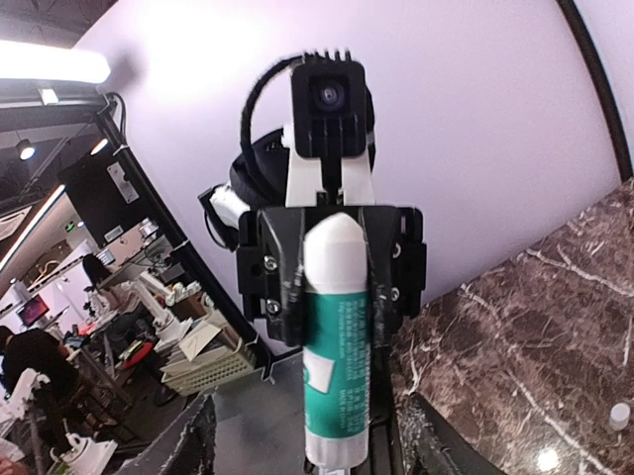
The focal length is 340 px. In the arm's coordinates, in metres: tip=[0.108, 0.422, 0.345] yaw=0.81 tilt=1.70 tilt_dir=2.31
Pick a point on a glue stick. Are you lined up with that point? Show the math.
Glue stick: pixel (335, 259)
Spot straight below the gripper: (345, 451)
Error right in the picture ≈ 0.027 m (measured in the arm's xy plane; from this camera angle, the point appears left of the landing spot)
Error up in the picture ≈ 0.024 m
Picture right, in the arm's axes = (cos(yaw), sin(yaw)) = (cos(0.81), sin(0.81)) = (0.689, 0.724)
Picture up, in the arm's axes = (-sin(yaw), cos(yaw)) = (-0.724, 0.689)
Move = error right × picture right + error up × picture up = 0.027 × (0.689, 0.724) + 0.024 × (-0.724, 0.689) = (0.001, 0.036) m
Target = tip + move = (0.108, 0.422) + (0.001, 0.036) = (0.109, 0.458) m
Length of the move = √(0.001² + 0.036²) = 0.036 m
Lined up (within 0.02 m)? 0.036 ≥ 0.02, so no
